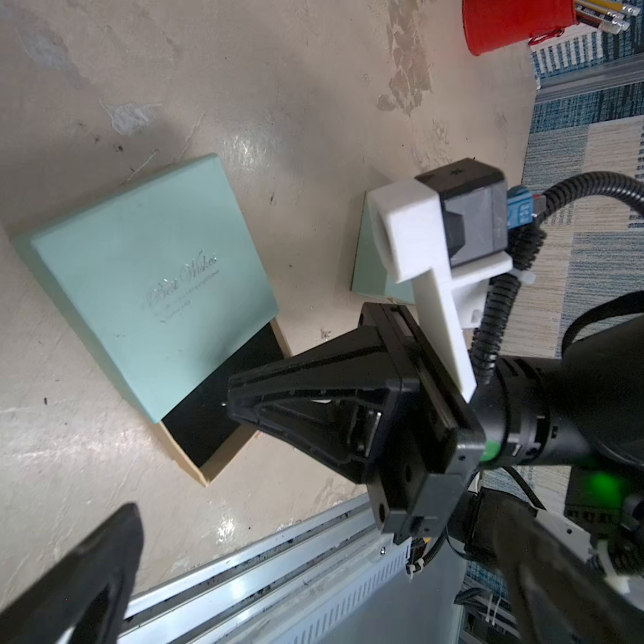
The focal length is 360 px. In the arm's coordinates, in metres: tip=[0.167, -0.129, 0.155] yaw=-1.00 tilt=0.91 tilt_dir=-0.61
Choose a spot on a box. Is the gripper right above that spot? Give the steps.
Box: at (146, 266)
Going straight down, the gripper lands at: (150, 410)
Gap right in the image ≈ 0.002 m
Gap up in the image ≈ 0.058 m
Image right, in the arm's axes = (cos(yaw), sin(yaw)) = (cos(-1.00), sin(-1.00)) = (0.540, -0.841)
Image up, in the arm's axes = (-sin(yaw), cos(yaw)) = (0.841, 0.540)
Move = gap right × image right + gap up × image up = 0.002 × (0.540, -0.841) + 0.058 × (0.841, 0.540) = (0.050, 0.030) m
Goal = tip + move = (0.167, -0.129) + (0.050, 0.030) = (0.217, -0.099) m
Length of the move = √(0.050² + 0.030²) = 0.058 m
Lined up (within 0.02 m)? 0.058 ≥ 0.02, so no
